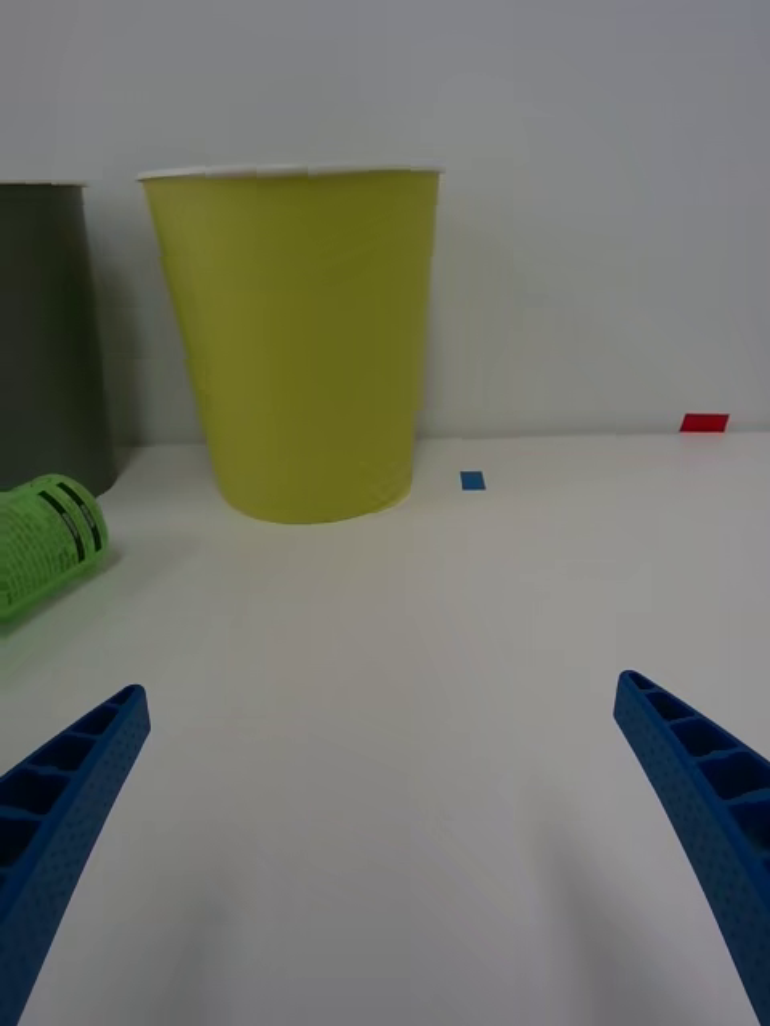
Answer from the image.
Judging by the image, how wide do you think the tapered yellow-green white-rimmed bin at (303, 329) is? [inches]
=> 6.6 inches
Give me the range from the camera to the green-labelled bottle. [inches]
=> 13.9 inches
